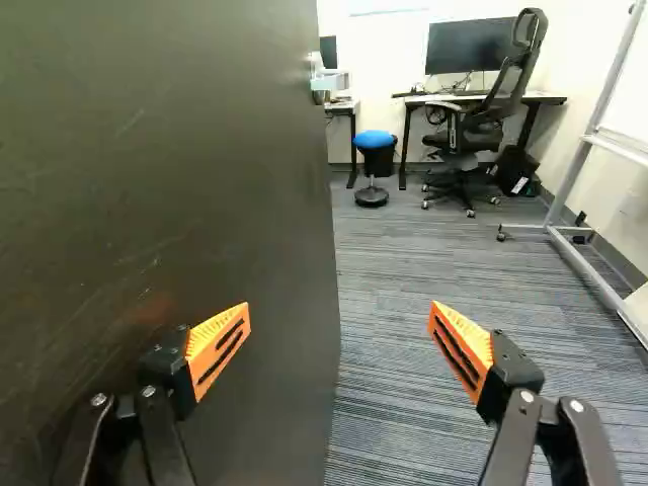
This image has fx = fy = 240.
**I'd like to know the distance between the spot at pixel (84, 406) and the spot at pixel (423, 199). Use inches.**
89.4 inches

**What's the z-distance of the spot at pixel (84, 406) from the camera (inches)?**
3.8 inches

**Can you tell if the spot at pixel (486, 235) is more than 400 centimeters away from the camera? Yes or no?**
no

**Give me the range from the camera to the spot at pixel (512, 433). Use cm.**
8.6 centimeters

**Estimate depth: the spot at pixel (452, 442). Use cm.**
77.7 centimeters

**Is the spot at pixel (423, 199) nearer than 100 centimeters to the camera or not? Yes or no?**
no

